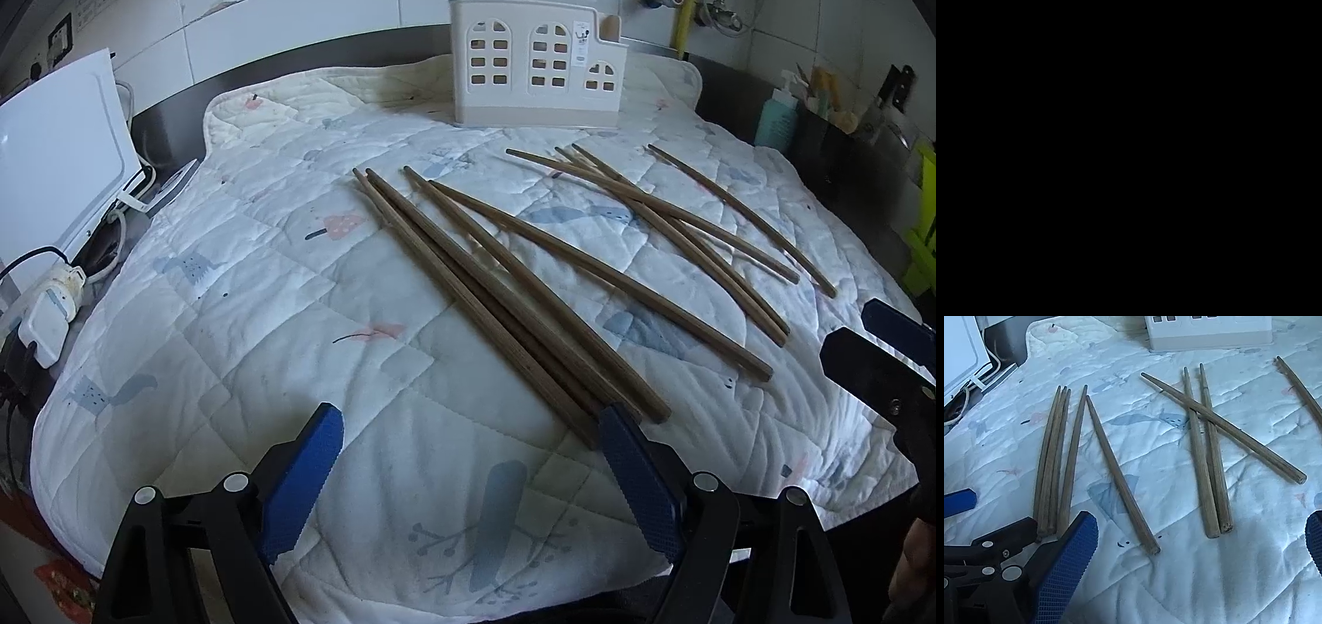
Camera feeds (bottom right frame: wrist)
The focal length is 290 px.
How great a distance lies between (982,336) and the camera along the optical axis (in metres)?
0.66

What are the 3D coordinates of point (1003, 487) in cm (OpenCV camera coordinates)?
(-12.7, 2.0, 25.8)

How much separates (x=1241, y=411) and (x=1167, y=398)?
0.08 metres

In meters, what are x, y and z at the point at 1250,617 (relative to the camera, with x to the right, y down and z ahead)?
(0.053, 0.074, 0.119)

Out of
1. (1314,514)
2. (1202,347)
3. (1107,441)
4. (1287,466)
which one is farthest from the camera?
(1202,347)

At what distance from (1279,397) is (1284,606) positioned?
7.70 inches

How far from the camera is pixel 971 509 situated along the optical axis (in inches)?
9.68

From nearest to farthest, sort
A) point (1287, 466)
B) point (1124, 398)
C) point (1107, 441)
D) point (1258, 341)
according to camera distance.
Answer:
point (1287, 466), point (1107, 441), point (1124, 398), point (1258, 341)

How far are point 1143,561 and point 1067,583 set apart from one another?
0.241 ft

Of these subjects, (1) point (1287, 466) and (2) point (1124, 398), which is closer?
(1) point (1287, 466)

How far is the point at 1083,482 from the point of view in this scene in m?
0.23

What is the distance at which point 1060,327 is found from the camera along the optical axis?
57.7 cm

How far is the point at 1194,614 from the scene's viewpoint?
0.431 ft

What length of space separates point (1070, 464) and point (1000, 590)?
18.1 cm

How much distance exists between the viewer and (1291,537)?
0.451 feet

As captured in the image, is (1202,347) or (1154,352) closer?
(1202,347)

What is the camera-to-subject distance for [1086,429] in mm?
288

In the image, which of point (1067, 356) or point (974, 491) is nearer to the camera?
point (974, 491)

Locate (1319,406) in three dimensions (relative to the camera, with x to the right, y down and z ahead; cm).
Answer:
(15.7, -5.2, 20.3)

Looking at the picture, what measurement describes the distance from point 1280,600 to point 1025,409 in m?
0.37

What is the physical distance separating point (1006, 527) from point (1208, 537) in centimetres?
12.7

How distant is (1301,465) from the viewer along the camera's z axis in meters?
0.17

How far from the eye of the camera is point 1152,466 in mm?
220
